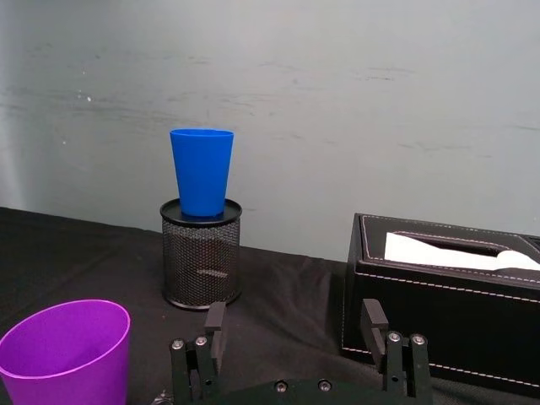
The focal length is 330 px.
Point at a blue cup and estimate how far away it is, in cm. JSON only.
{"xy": [201, 151], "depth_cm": 30.2}
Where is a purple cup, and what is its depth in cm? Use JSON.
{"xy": [64, 356], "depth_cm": 21.0}
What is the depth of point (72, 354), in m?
0.213
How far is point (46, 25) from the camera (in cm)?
75.8
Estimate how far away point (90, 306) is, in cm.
20.8
